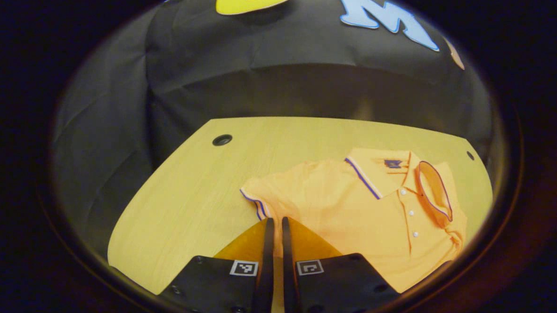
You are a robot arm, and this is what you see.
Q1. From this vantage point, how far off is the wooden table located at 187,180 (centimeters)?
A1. 26.7 centimeters

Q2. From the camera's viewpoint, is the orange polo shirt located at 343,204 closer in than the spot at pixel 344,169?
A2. Yes

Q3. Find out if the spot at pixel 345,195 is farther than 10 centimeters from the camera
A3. Yes

